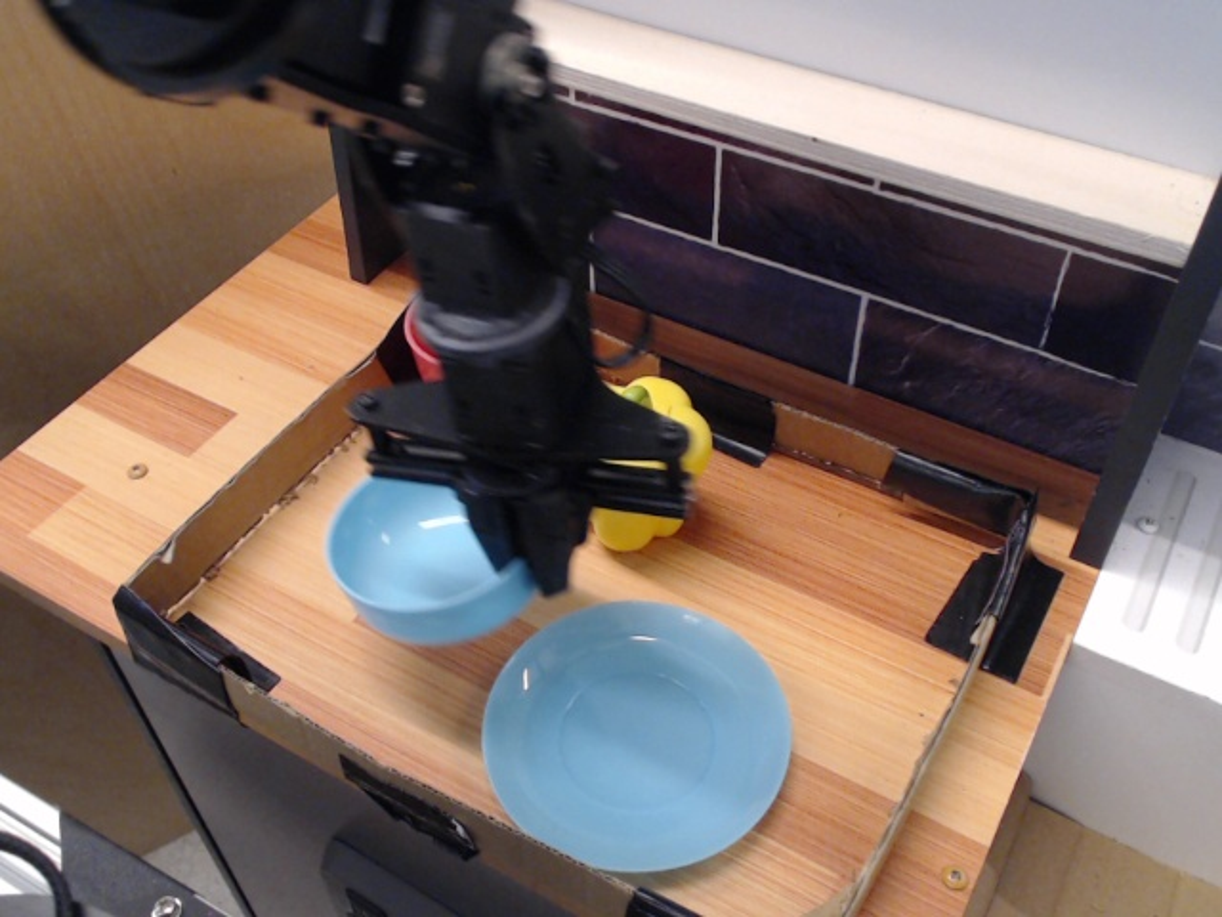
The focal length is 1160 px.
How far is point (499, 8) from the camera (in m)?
0.242
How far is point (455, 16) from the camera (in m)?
0.228
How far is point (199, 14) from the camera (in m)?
0.173
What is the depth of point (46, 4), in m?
0.200
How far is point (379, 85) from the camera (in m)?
0.219
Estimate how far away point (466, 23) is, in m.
0.232
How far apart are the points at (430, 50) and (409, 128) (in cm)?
1.5
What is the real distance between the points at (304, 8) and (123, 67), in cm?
3.3
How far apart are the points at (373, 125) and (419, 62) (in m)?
0.019
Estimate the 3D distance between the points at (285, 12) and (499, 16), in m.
0.074
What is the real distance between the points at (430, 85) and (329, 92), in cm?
2.3
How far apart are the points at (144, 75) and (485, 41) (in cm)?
7.7
